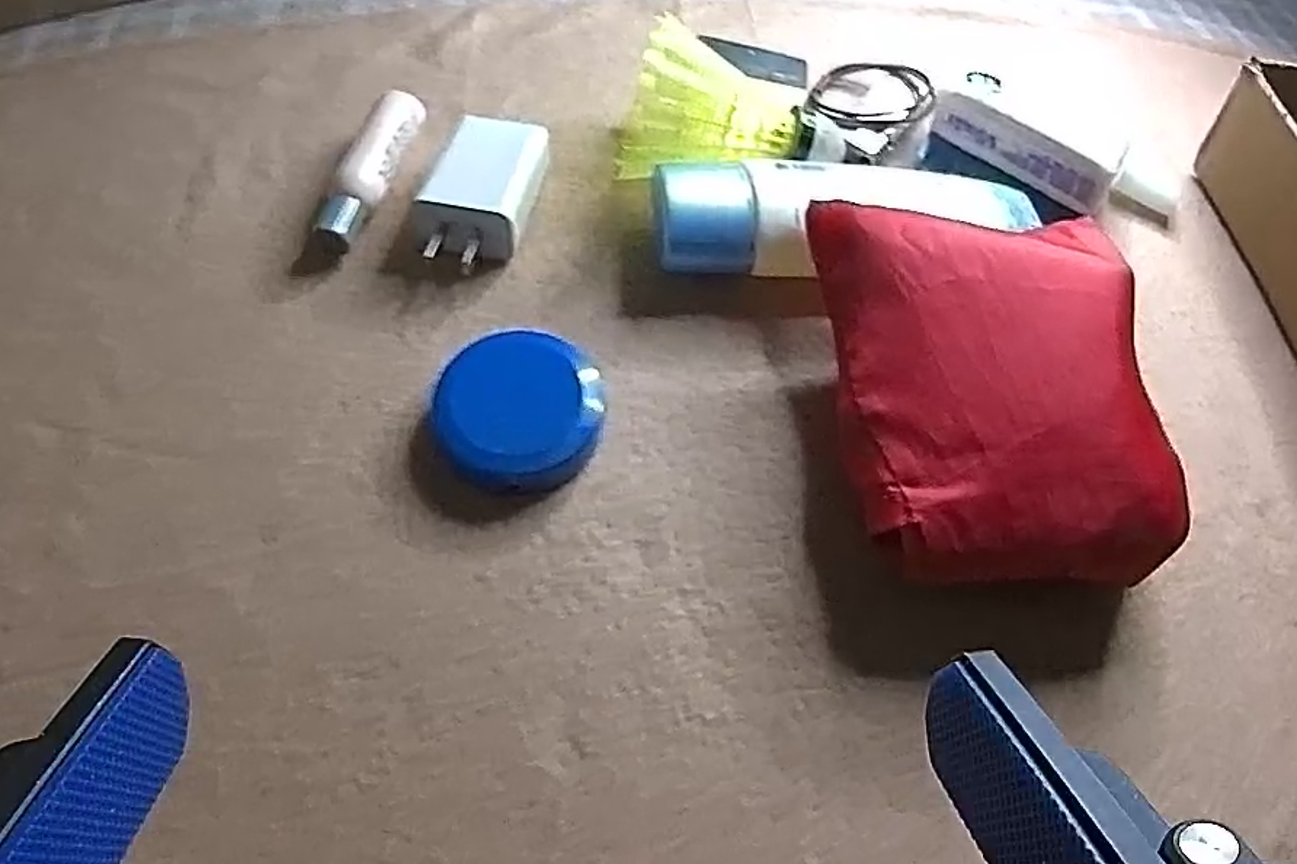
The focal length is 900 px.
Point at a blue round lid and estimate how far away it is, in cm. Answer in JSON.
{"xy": [515, 413], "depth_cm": 25.1}
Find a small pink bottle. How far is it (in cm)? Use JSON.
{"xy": [370, 173], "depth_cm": 30.3}
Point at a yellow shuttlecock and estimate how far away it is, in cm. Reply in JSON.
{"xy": [701, 108], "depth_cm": 28.7}
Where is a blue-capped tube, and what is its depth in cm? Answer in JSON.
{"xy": [774, 224], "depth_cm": 27.4}
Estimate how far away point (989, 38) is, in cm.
37.8
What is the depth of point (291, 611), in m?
0.233
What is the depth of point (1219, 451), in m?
0.249
